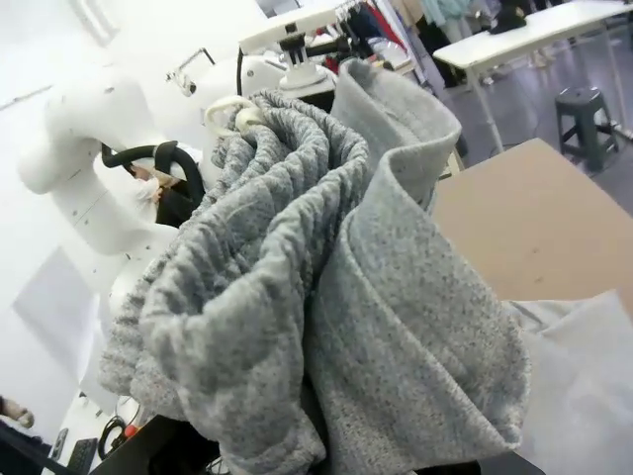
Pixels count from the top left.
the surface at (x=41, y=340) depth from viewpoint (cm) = 59.6
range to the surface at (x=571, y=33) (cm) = 113.5
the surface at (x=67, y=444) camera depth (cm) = 86.1
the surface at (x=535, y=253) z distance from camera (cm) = 45.3
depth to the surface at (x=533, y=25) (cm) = 135.9
